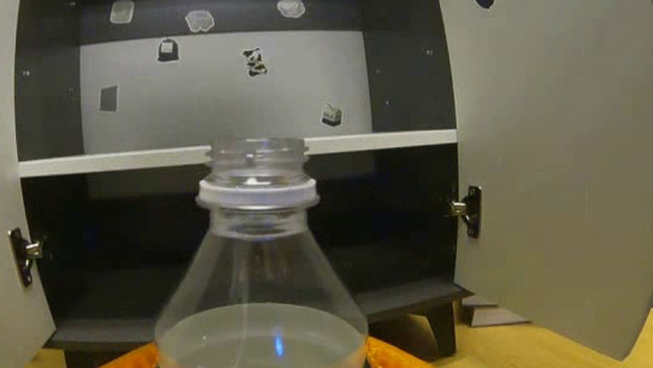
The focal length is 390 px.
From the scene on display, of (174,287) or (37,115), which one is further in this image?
(174,287)

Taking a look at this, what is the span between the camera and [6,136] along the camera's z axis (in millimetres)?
248

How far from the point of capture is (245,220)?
0.306ft

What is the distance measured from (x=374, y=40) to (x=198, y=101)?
0.307m

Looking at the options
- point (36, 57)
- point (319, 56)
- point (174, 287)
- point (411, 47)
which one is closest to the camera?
point (36, 57)

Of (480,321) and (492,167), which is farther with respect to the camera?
(480,321)

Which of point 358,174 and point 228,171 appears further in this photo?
point 358,174

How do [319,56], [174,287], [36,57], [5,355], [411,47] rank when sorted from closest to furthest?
1. [5,355]
2. [36,57]
3. [174,287]
4. [411,47]
5. [319,56]

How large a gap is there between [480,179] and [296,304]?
0.326 m

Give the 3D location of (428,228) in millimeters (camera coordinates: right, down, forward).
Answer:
(131, 64, 478)

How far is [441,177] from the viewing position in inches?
17.36

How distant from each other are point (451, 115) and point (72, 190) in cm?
48.2

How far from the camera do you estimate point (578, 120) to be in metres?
0.243

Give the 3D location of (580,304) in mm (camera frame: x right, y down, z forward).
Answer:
(209, 110, 248)

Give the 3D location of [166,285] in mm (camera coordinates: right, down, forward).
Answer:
(-193, 145, 433)

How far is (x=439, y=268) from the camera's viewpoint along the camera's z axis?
45.4 centimetres

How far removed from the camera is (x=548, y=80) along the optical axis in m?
0.265

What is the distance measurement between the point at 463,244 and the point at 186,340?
0.371m

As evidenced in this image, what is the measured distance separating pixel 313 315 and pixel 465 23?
1.218 ft

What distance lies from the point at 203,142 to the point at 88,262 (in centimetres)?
27.2

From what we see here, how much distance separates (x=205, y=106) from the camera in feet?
1.855

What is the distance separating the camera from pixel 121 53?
506mm

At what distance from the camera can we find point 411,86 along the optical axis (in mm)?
503
